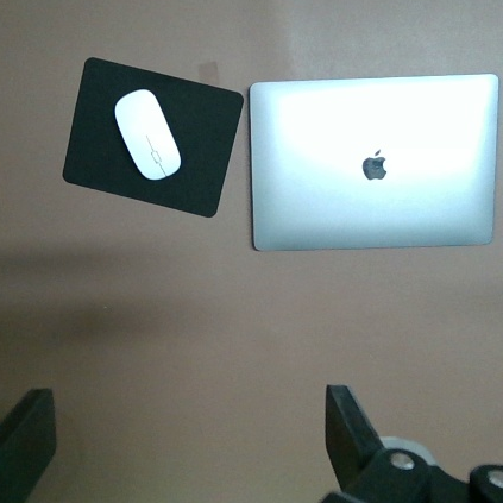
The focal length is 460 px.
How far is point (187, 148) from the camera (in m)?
0.59
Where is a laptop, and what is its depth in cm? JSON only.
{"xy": [366, 163], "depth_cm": 57.3}
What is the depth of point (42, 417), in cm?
14.1
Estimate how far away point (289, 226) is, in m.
0.59
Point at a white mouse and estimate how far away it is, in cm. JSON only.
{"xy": [139, 115], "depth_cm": 56.5}
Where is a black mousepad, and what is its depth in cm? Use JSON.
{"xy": [202, 113], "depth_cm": 58.2}
